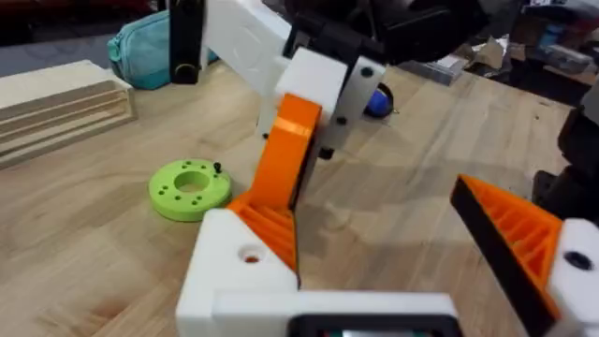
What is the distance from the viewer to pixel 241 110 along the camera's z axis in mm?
560

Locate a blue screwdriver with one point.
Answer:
(376, 101)

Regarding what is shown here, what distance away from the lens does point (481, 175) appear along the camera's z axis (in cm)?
51.8

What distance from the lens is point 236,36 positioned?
0.265m

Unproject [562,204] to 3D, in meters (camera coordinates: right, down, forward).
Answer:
(0.334, 0.041, 0.428)

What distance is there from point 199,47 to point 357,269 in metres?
0.261

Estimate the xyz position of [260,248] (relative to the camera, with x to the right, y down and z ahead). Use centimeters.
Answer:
(-1.2, 2.5, 10.9)

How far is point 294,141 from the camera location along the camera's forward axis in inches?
5.64

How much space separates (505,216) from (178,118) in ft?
1.550

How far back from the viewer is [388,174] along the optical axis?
483 millimetres

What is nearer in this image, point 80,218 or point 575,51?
point 80,218

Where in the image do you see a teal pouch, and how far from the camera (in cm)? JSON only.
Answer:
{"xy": [141, 51], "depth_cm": 54.1}

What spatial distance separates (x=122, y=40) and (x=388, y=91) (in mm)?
450

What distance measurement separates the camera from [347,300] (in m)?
0.082

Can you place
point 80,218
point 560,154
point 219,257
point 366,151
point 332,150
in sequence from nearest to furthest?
point 219,257 → point 332,150 → point 80,218 → point 366,151 → point 560,154

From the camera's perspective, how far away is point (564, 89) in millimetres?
1686

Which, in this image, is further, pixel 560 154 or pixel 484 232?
pixel 560 154

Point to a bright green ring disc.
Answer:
(189, 188)

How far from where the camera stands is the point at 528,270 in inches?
4.40

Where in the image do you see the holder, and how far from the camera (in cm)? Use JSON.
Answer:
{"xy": [217, 189], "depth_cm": 37.7}

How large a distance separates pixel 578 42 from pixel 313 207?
2.056 meters
